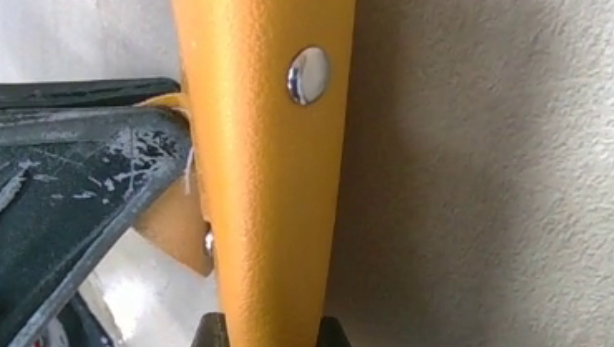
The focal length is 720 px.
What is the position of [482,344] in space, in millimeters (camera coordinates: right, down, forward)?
(30, 29, 121)

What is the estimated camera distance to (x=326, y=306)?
15.8 centimetres

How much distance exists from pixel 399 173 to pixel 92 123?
0.06 m

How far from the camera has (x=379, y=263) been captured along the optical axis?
138mm

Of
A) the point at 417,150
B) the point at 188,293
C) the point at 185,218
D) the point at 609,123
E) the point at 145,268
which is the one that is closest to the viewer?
the point at 609,123

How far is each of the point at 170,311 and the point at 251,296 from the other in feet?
0.53

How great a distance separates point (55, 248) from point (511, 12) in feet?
0.35

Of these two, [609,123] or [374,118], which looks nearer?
[609,123]

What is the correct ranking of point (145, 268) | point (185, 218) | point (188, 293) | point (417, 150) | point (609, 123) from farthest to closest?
point (145, 268)
point (188, 293)
point (185, 218)
point (417, 150)
point (609, 123)

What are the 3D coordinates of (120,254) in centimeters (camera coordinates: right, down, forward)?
(-7.3, 3.2, 27.6)

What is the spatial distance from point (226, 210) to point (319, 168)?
13 mm

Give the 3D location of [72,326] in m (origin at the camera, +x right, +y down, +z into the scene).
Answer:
(-0.121, 0.079, 0.361)

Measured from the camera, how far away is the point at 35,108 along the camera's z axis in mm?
149

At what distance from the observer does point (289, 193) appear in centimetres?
8.9

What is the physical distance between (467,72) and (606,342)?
43 mm

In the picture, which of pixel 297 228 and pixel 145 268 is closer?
pixel 297 228

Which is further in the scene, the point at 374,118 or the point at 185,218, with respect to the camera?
the point at 185,218

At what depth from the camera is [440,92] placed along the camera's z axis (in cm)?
11.1

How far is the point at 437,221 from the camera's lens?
0.12 m

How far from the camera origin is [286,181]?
0.09 m

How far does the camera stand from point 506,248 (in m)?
0.11

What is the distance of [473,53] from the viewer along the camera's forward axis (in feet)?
0.34

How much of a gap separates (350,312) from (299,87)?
0.257 feet
